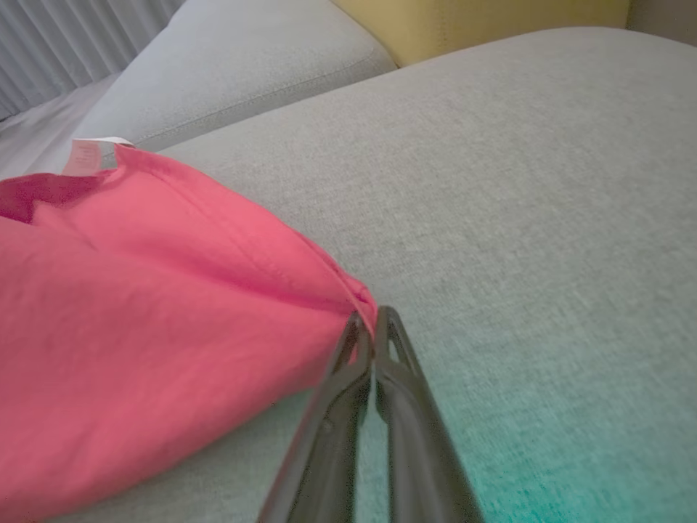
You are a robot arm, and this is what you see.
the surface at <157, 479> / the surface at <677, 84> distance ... 13.1 in.
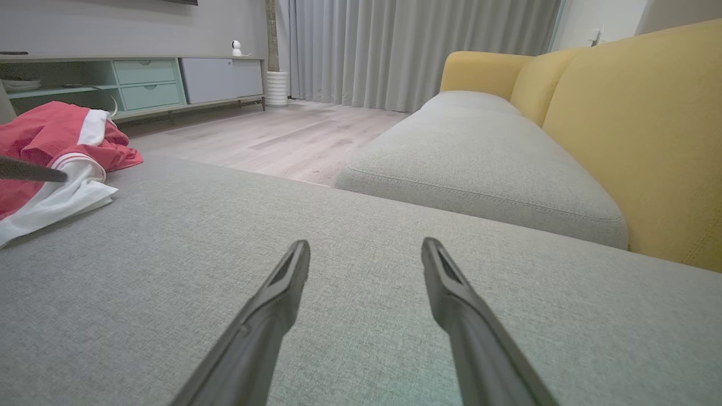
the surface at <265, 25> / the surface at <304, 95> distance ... 38.5 in.
